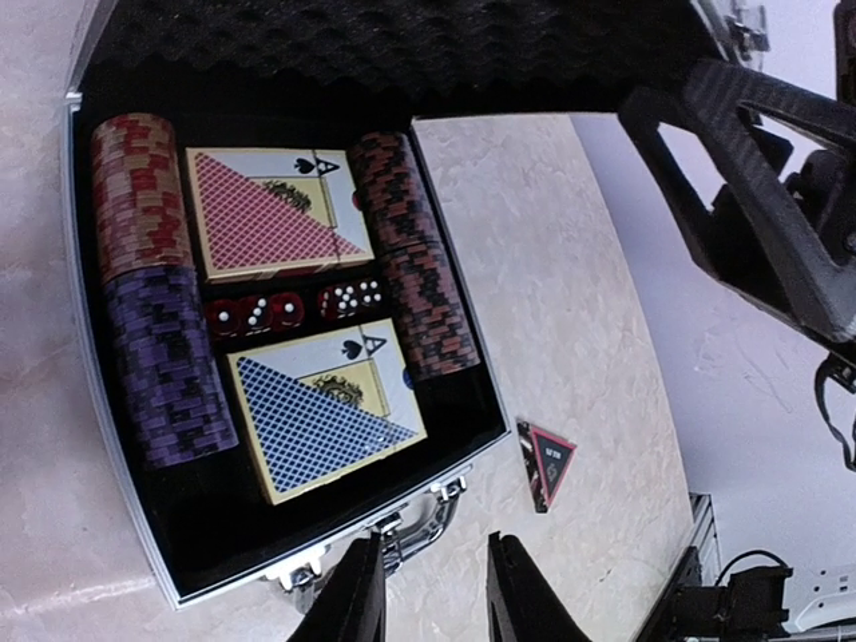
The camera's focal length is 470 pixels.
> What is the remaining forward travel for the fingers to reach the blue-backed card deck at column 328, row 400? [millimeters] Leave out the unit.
107
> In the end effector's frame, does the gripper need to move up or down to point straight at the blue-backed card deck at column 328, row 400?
down
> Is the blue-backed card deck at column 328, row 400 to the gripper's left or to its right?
left
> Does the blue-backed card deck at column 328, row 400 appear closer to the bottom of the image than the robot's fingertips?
no
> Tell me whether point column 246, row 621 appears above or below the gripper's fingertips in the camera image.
below
